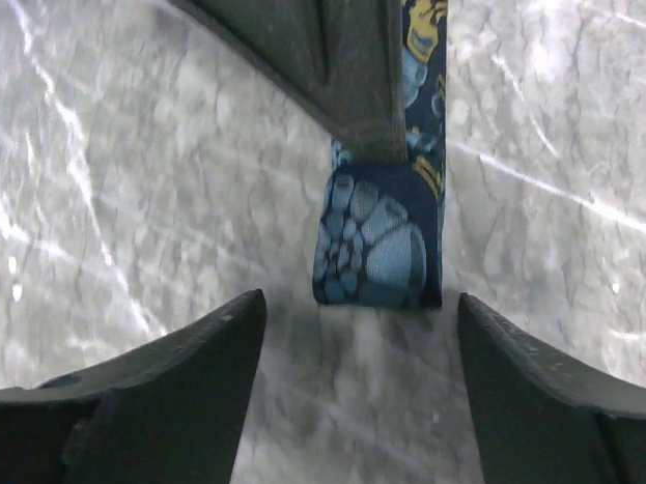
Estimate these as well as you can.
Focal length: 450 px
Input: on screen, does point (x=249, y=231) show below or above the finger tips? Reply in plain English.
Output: Point (x=249, y=231) appears above the finger tips in the photo.
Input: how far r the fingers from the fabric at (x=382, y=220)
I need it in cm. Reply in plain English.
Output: It's 3.8 cm.
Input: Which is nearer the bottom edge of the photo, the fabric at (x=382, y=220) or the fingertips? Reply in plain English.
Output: The fingertips are nearer the bottom of the photo than the fabric at (x=382, y=220).
